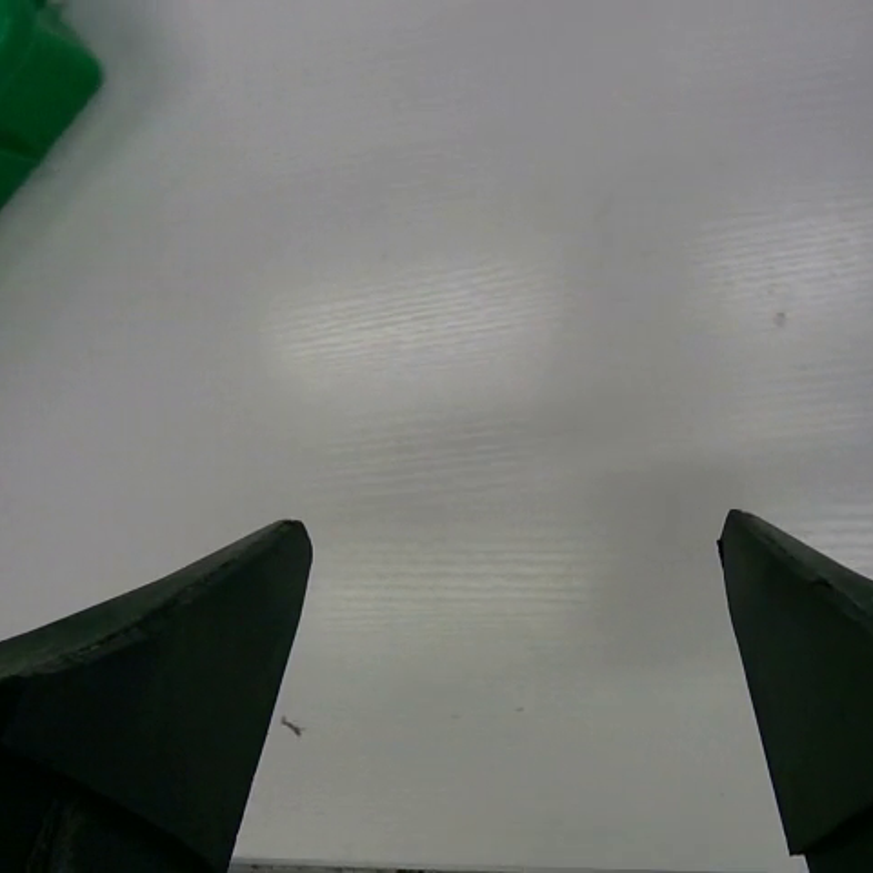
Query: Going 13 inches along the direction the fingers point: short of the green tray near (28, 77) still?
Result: Nope.
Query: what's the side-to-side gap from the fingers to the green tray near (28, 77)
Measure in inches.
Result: left by 7.8
